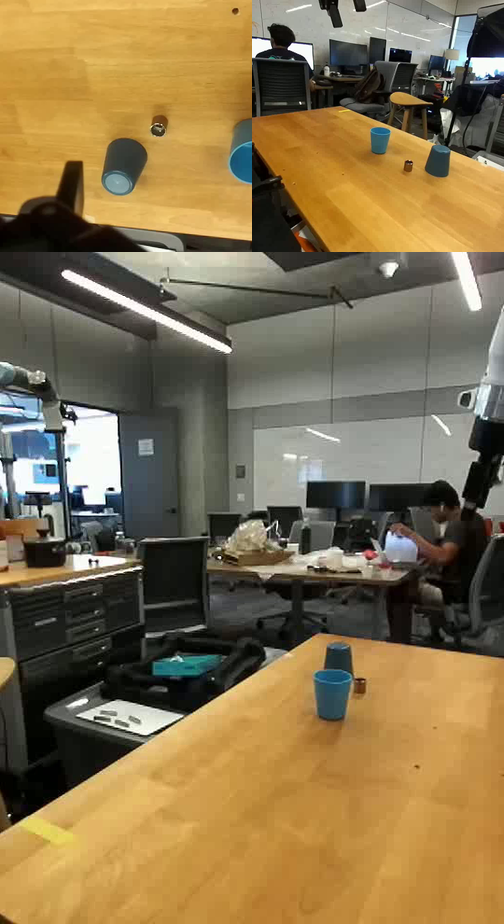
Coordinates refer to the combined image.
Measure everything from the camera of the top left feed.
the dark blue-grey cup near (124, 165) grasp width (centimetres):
6.6
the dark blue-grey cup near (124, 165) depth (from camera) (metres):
0.587
